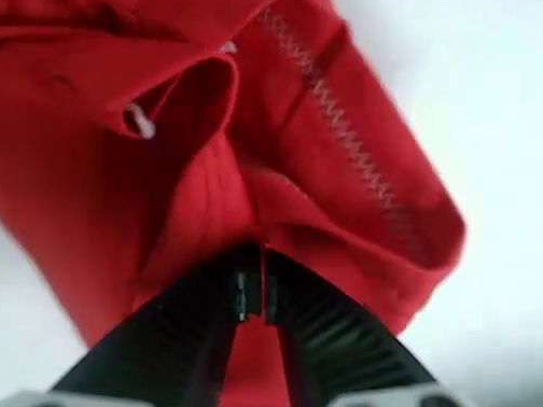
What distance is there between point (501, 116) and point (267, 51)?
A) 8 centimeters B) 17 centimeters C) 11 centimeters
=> A
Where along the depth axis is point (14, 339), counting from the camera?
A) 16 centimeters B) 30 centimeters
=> A
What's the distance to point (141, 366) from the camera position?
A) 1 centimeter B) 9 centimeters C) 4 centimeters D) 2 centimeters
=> B
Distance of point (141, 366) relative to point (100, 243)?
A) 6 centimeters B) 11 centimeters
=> A
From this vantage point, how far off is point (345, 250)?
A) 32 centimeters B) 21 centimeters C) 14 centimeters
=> C
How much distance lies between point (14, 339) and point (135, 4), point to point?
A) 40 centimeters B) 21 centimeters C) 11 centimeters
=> C
